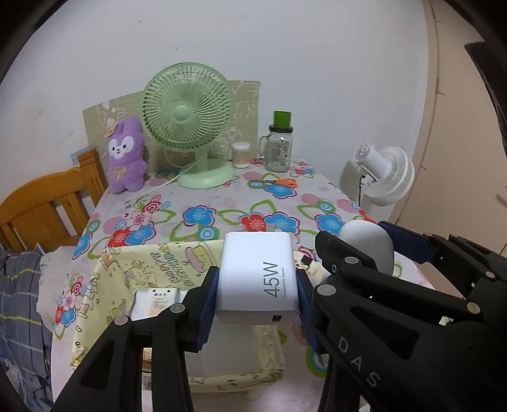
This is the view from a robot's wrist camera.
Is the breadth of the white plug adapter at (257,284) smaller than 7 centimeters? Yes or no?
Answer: Yes.
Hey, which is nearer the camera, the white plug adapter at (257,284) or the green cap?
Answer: That would be the white plug adapter.
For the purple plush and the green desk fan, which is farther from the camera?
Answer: The purple plush is the more distant one.
